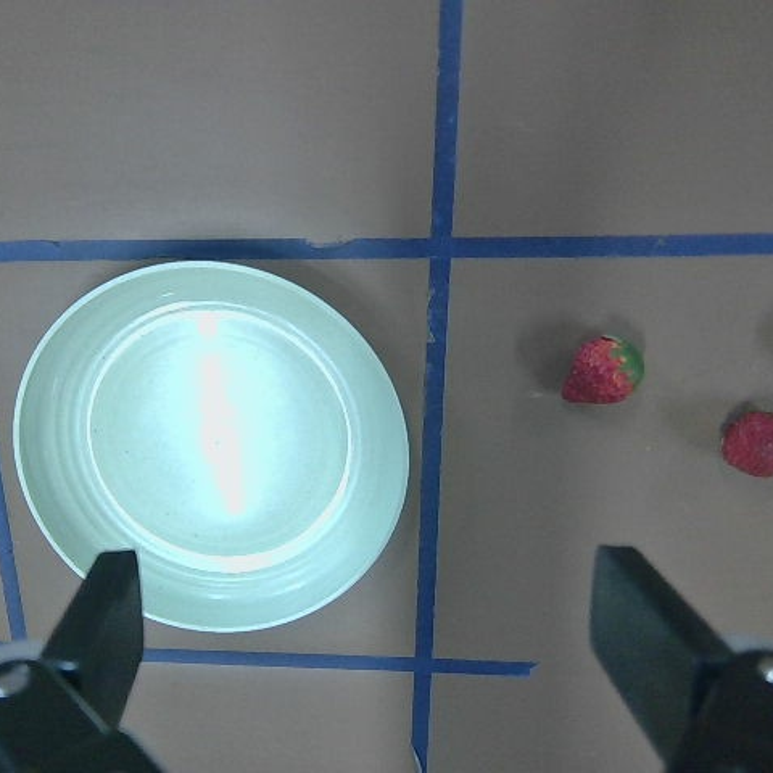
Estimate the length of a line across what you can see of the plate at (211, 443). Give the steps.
Actual size ≈ 19.5 cm
Edges: (41, 338), (383, 551)
Size in the image = sqrt((383 - 41)^2 + (551 - 338)^2) = 403 px
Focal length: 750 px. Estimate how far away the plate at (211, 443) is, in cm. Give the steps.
Depth = focal length * actual size / size in the image = 750 * 19.5 / 403 = 36.3 cm
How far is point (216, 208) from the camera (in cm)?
35.6
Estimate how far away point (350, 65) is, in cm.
33.2
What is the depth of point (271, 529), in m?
0.398
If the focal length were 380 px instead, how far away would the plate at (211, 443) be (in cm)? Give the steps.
Depth = focal length * actual size / size in the image = 380 * 19.5 / 403 = 18.4 cm
